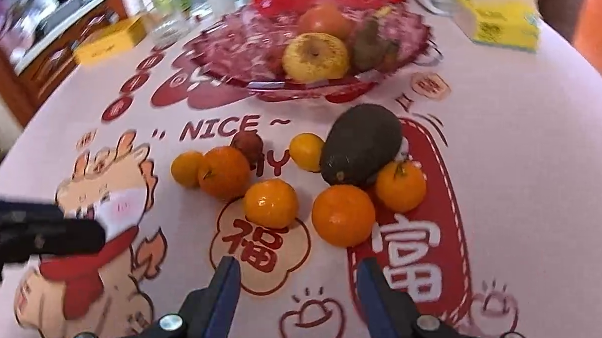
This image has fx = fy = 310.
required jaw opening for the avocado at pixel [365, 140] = 2.0 in
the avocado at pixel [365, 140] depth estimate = 8.8 in
